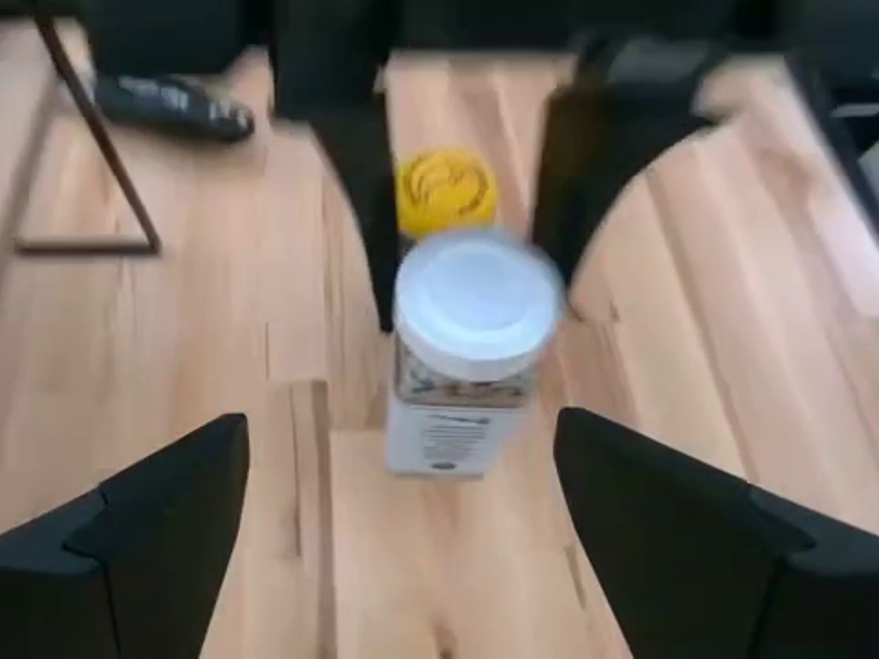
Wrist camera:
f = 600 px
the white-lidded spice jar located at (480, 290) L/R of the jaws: Right
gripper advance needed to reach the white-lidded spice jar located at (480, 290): 6.1 cm
